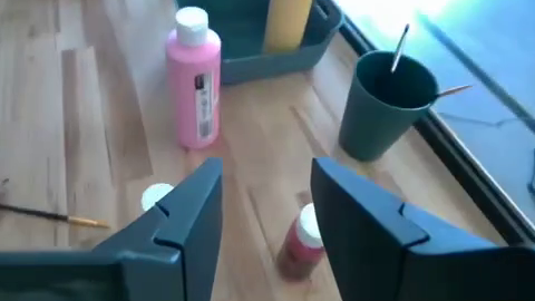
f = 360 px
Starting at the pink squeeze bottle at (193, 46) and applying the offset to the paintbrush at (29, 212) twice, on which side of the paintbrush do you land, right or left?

left

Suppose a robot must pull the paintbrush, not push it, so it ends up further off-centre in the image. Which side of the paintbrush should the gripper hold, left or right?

left

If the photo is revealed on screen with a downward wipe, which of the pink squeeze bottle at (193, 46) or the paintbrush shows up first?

the pink squeeze bottle

